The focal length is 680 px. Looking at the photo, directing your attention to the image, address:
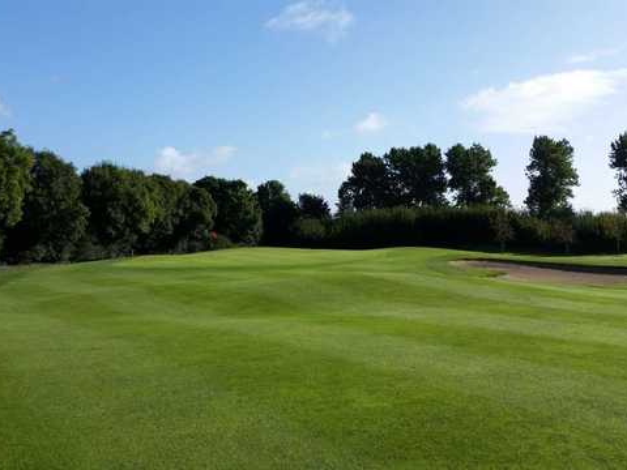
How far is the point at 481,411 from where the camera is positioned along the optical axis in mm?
6657

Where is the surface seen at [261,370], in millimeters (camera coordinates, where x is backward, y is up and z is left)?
(-9032, -1800, 686)

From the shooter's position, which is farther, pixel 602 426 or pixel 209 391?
pixel 209 391

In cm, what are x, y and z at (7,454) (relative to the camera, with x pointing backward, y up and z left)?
(-586, -189, 263)

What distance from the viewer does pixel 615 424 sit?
6129 millimetres

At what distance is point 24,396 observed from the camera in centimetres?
794

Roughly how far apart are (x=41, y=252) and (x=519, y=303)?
2230 inches

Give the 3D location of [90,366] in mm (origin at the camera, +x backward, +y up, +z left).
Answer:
(-9725, -1876, 3182)

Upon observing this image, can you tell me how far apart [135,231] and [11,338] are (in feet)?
202

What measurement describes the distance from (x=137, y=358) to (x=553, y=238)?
61505 mm

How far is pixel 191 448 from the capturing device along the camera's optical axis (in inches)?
232

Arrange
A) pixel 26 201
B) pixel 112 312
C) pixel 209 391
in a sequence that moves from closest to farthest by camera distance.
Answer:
pixel 209 391 < pixel 112 312 < pixel 26 201

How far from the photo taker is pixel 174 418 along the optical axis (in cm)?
685

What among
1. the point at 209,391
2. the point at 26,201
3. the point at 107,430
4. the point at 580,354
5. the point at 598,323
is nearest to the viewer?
the point at 107,430

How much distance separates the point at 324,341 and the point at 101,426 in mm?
5272

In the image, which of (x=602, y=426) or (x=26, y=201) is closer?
(x=602, y=426)

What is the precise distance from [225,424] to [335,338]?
532 centimetres

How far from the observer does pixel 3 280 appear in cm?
3220

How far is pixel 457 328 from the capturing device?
12.5 m

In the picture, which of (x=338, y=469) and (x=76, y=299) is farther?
(x=76, y=299)

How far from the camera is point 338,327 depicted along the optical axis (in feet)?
44.2

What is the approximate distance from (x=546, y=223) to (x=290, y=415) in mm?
65250

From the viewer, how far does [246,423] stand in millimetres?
6567
